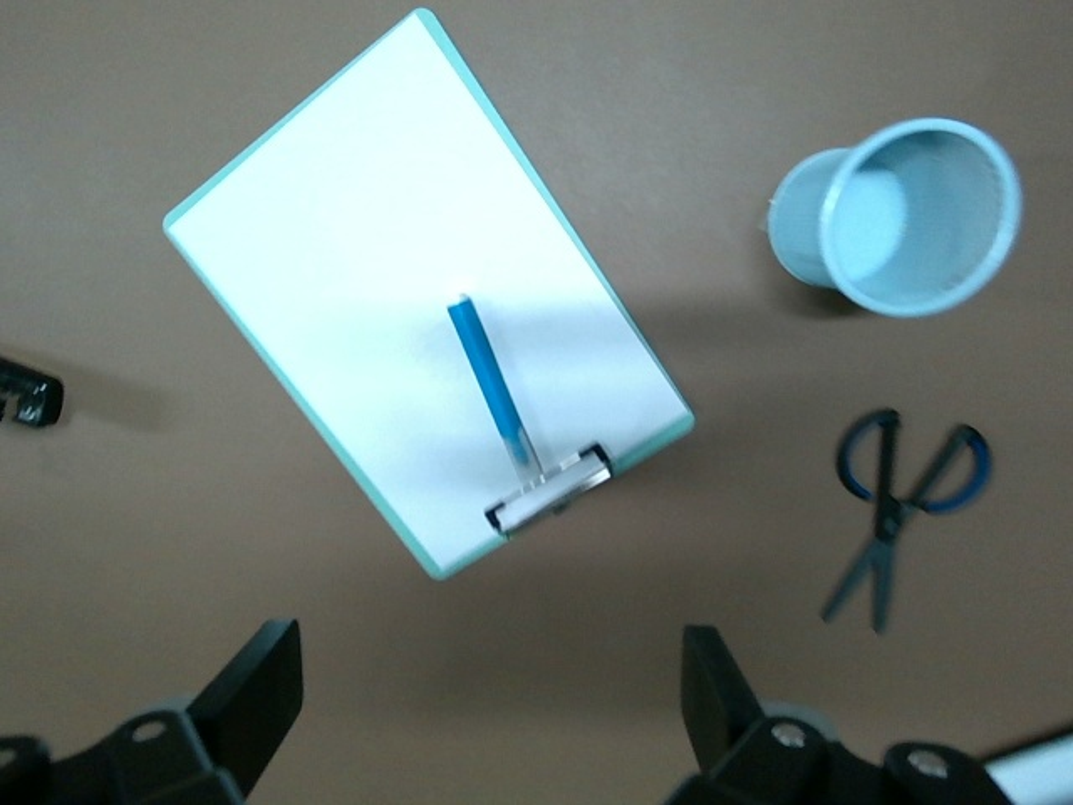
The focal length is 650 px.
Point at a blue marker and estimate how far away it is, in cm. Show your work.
Pixel: (463, 314)
Endpoints: (458, 302), (533, 482)
Size in pixels = sqrt((533 - 458)^2 + (482 - 302)^2) = 195 px
Physical size ≈ 13.3 cm
Depth = focal length * physical size / size in pixels = 650 * 13.3 / 195 = 44.3 cm
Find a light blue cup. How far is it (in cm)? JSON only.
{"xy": [902, 222], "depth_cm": 38.7}
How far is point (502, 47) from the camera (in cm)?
38.7
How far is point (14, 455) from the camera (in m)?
0.48
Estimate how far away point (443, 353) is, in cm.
43.4
